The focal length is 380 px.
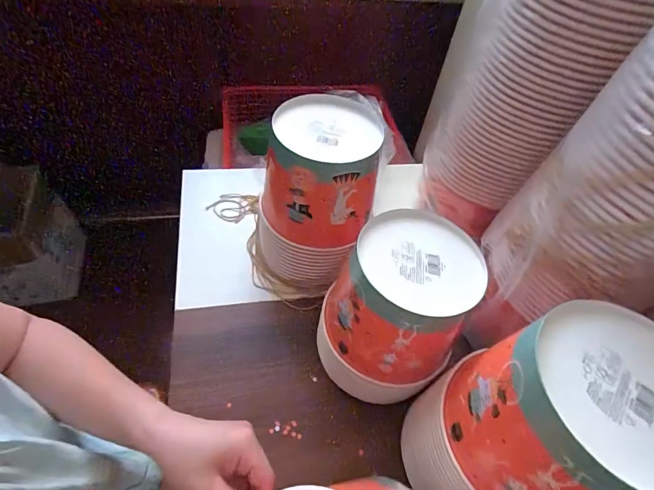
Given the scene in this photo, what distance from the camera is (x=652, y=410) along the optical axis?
0.25m

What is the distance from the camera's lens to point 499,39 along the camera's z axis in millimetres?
426

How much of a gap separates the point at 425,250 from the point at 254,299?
26.4cm

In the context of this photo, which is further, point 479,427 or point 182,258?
point 182,258

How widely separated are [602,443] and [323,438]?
290 millimetres

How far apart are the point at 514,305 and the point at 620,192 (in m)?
0.16

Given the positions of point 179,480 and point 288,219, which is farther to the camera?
point 288,219

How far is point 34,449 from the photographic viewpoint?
26.6 centimetres

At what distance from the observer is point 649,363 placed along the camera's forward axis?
26.9cm

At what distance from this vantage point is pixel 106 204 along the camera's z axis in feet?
1.84

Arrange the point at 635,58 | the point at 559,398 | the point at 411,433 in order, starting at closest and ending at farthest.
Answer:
the point at 559,398 < the point at 635,58 < the point at 411,433

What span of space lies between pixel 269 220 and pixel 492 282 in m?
0.28

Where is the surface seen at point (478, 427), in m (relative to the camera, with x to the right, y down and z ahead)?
(0.120, 0.145, 0.298)

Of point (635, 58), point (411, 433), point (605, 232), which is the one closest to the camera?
point (635, 58)

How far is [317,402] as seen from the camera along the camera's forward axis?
1.510 ft

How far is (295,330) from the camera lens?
0.52 m

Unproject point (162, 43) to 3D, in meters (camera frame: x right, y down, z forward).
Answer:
(-0.155, -0.191, 0.355)

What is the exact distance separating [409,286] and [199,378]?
283 mm

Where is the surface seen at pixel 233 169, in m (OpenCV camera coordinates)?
(-0.171, -0.137, 0.684)

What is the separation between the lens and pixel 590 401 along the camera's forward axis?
0.811 ft

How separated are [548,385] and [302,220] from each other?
0.30m

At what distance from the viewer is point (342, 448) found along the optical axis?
0.43 m

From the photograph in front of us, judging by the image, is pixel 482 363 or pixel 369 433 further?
pixel 369 433
